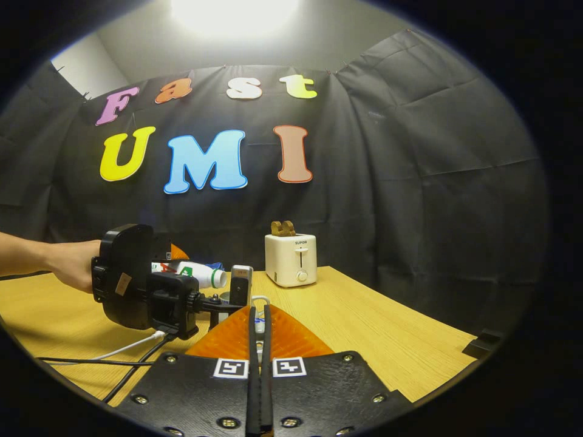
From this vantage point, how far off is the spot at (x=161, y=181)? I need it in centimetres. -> 66.5cm, roughly.
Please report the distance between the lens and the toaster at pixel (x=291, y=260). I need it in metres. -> Its depth is about 0.523m.
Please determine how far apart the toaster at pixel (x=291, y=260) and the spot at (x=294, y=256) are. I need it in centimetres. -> It's about 1.4cm.
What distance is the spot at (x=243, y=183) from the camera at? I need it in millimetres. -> The camera is 751mm from the spot at (x=243, y=183).
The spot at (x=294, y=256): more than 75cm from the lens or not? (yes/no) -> No
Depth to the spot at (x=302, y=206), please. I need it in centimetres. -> It's roughly 81.4cm from the lens.
